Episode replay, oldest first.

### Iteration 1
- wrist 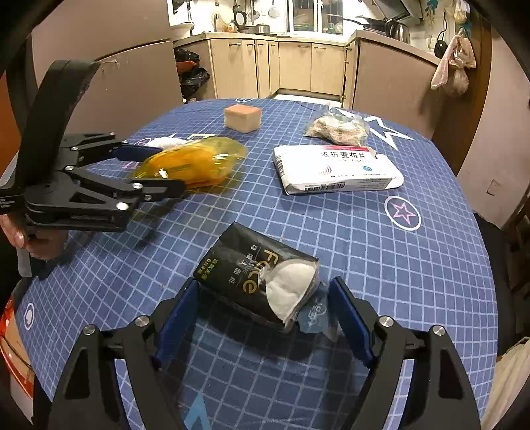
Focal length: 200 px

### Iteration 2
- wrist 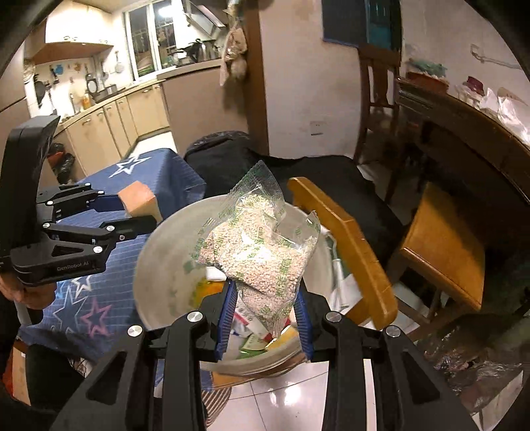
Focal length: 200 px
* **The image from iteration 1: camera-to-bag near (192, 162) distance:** 16 cm.
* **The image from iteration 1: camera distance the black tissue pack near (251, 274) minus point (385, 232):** -4 cm.
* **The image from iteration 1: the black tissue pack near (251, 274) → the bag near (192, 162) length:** 11 cm.
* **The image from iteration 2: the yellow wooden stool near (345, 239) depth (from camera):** 25 cm.
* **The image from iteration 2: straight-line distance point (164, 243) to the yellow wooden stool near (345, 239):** 26 cm.
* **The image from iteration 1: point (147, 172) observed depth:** 16 cm.
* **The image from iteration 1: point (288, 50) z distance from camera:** 173 cm.
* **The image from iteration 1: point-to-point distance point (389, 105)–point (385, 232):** 104 cm.
